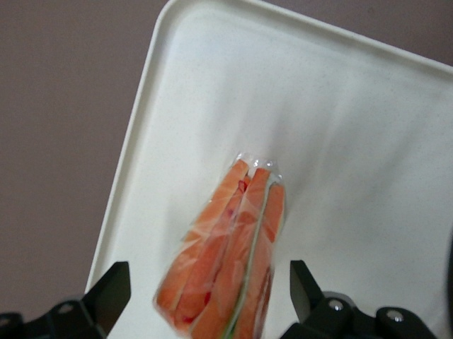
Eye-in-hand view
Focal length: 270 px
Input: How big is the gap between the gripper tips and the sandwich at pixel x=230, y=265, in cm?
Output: Roughly 3.3 cm
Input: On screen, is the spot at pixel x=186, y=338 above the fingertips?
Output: No
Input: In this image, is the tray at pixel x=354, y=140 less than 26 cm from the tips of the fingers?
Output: Yes
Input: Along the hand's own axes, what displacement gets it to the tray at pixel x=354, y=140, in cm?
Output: Right: 9.2 cm, then up: 6.9 cm, then forward: 3.5 cm
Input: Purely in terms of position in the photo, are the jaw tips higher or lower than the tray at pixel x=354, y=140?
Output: Lower
